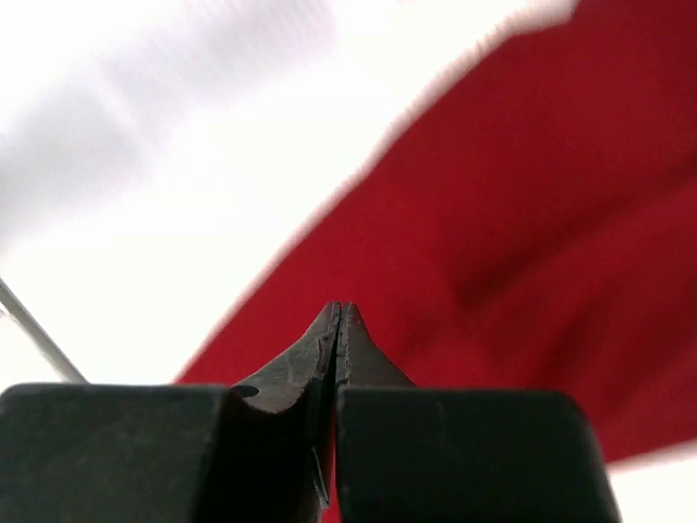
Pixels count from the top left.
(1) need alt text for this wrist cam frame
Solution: Dark gripper jaws in front of blurry red fabric on a bright white background.
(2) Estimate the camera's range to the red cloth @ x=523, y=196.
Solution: around 7 inches
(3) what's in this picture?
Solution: A close-up wrist-camera view of dark gripper fingers with their tips together, a large piece of out-of-focus red fabric and a bright, washed-out white background.
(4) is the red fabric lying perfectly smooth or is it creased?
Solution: Creased, with soft folds
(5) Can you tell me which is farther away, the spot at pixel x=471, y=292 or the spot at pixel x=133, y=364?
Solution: the spot at pixel x=133, y=364
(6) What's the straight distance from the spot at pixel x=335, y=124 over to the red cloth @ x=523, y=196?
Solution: around 4 inches
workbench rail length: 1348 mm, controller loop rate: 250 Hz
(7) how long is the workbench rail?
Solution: 1348 mm
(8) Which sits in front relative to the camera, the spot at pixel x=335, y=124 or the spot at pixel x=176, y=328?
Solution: the spot at pixel x=335, y=124
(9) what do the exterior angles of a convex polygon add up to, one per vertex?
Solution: They always add up to 360 degrees.
